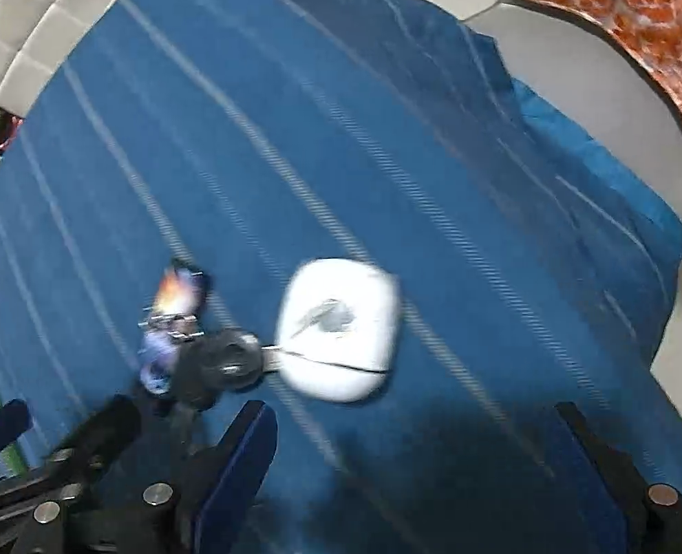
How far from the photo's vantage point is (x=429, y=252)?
0.564 feet

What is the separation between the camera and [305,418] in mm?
186

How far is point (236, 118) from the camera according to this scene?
0.207m

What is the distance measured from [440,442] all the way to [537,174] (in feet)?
0.924

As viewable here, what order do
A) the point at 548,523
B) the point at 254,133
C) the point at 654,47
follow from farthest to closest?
the point at 654,47 > the point at 254,133 > the point at 548,523

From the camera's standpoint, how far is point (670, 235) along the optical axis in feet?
1.208

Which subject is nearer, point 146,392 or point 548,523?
point 548,523

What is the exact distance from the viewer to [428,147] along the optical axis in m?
0.176

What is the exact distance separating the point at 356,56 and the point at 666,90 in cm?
43.0

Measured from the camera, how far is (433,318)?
170mm

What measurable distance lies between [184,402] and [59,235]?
15.7cm

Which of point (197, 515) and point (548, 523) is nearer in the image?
point (197, 515)

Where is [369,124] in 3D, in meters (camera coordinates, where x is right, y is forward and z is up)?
(0.012, 0.184, 0.069)

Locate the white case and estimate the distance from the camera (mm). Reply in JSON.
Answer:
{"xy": [341, 336], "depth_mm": 161}

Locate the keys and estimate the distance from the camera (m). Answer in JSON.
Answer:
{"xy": [220, 364], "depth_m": 0.192}

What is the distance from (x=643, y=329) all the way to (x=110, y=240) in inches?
18.93

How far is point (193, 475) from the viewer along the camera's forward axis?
8.0 cm

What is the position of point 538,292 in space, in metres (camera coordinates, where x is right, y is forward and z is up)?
(0.079, 0.158, -0.006)

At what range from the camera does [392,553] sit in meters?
0.169
